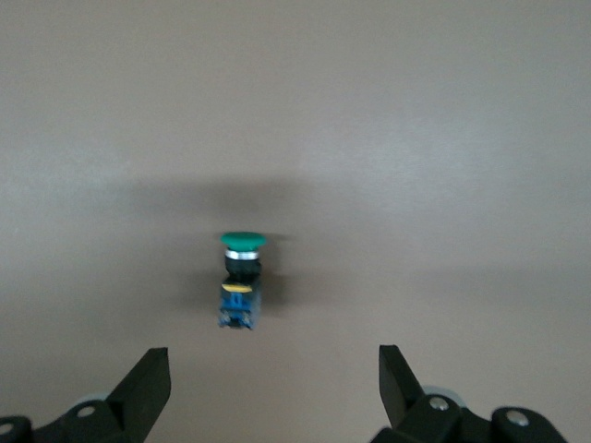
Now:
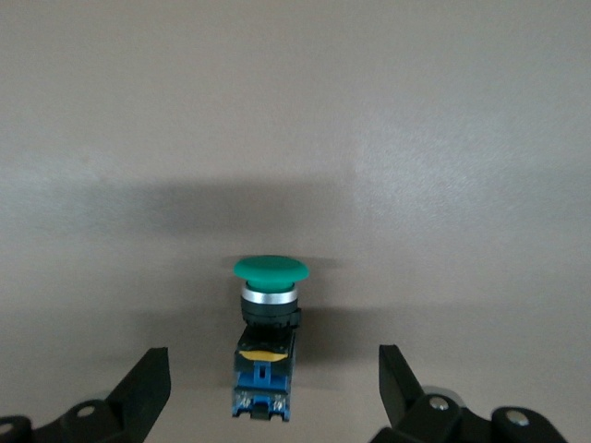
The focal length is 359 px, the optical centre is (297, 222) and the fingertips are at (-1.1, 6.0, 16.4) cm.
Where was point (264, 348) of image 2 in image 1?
[237, 285]
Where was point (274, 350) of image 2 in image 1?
[243, 286]
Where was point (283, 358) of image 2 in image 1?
[249, 291]
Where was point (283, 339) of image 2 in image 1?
[249, 280]
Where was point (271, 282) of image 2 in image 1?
[242, 246]
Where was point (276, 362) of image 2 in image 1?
[244, 293]
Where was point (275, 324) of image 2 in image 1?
[245, 271]
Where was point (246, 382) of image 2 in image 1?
[226, 305]
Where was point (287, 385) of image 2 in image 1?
[252, 308]
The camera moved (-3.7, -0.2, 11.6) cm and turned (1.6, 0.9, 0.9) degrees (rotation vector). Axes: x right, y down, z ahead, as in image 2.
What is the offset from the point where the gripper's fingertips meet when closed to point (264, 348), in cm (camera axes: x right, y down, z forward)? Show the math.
Same point in image 1: (237, 285)
Lens distortion: small
Without the rotation = (237, 285) rotated by (-1.6, -0.9, -0.9) degrees = (232, 297)
Parallax in y = 297 - 348 = -51 px
Pixels from centre = 297 - 222 = 75 px
Depth = (focal length · move down - pixels from centre · move ahead) / parallax = (359 · (-0.2) - 75 · 11.6) / (-51) = (-71.8 - 870) / (-51) = -941.8 / (-51) = 18.5 cm
Right of the camera = (x - centre x) · depth / focal length = (264 - 297) · 18.5 / 359 = -1.7 cm
Down from the camera = (y - centre y) · depth / focal length = (348 - 222) · 18.5 / 359 = 6.5 cm
From the fingertips = (right, down, depth) - fingertips = (-1.7, 6.5, 18.5) - (-1.1, 6.0, 16.4) = (-0.6, 0.5, 2.1) cm
Would the fingertips close on that exact spot? no
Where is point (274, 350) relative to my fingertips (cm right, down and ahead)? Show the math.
Same point in image 1: (243, 286)
Lens distortion: small
Without the rotation = (243, 286) rotated by (-1.6, -0.9, -0.9) degrees = (238, 297)
Parallax in y = 297 - 350 = -53 px
Pixels from centre = 297 - 222 = 75 px
Depth = (focal length · move down - pixels from centre · move ahead) / parallax = (359 · (-0.2) - 75 · 11.6) / (-53) = (-71.8 - 870) / (-53) = -941.8 / (-53) = 17.8 cm
Right of the camera = (x - centre x) · depth / focal length = (274 - 297) · 17.8 / 359 = -1.1 cm
Down from the camera = (y - centre y) · depth / focal length = (350 - 222) · 17.8 / 359 = 6.3 cm
From the fingertips = (right, down, depth) - fingertips = (-1.1, 6.3, 17.8) - (-1.1, 6.0, 16.4) = (0.0, 0.3, 1.4) cm
Would the fingertips close on that exact spot? maybe
